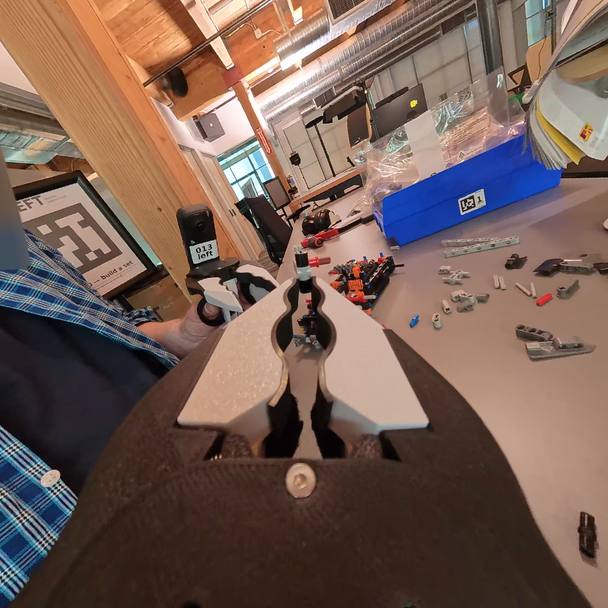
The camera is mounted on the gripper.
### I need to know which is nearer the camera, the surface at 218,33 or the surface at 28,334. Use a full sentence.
Comparing the surface at 218,33 with the surface at 28,334, the nearer to the camera is the surface at 28,334.

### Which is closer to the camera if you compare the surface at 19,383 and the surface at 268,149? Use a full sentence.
In this photo, of the surface at 19,383 and the surface at 268,149, the one closer to the camera is the surface at 19,383.

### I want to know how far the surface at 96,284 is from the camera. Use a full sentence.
From where the picture was taken, the surface at 96,284 is about 0.677 metres away.

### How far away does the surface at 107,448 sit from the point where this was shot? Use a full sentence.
The camera sees the surface at 107,448 at a depth of 0.058 metres.

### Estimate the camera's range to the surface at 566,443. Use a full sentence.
In this image, the depth of the surface at 566,443 is roughly 0.144 metres.

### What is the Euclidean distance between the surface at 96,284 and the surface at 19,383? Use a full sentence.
The distance of the surface at 96,284 from the surface at 19,383 is about 0.548 metres.

